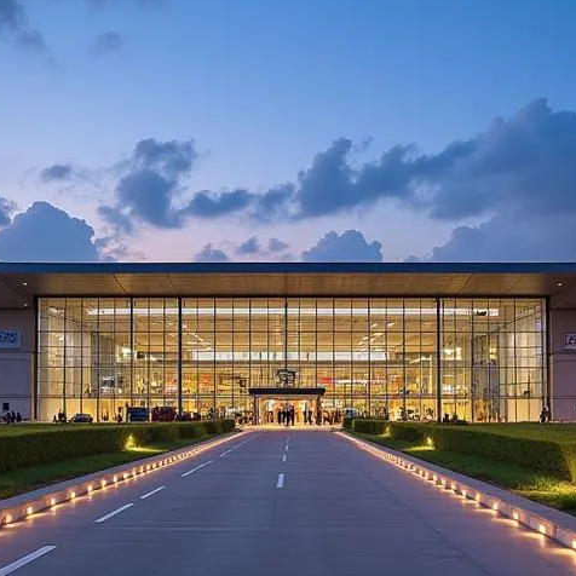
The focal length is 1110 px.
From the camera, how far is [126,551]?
15.7 metres

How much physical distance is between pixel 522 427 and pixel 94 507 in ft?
99.9

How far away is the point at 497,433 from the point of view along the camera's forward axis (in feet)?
122

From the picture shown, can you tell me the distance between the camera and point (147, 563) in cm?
1451

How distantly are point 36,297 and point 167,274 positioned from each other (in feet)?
39.3

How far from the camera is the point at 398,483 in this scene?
2911 cm

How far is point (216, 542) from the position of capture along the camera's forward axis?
16.7m

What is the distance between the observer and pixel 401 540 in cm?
1708

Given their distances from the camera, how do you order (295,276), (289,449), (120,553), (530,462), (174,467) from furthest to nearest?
(295,276), (289,449), (174,467), (530,462), (120,553)

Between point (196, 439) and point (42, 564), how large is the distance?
45711mm

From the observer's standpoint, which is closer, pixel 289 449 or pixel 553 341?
pixel 289 449

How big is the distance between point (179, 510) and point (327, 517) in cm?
308

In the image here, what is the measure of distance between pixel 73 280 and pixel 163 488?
46.4 meters

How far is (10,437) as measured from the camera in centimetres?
2986

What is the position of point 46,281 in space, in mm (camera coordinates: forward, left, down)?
(72538, 15724, -447)

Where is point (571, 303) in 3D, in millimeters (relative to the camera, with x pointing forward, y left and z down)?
(79440, -20103, 1028)

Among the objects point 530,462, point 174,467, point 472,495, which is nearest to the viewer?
point 472,495

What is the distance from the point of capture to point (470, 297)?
80.7 meters

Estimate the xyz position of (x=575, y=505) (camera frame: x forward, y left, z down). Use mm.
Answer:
(20317, -5100, 3823)

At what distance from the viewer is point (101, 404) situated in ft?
266

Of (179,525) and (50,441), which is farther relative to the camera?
(50,441)

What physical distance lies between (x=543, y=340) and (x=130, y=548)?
66.4m

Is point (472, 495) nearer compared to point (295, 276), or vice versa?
point (472, 495)
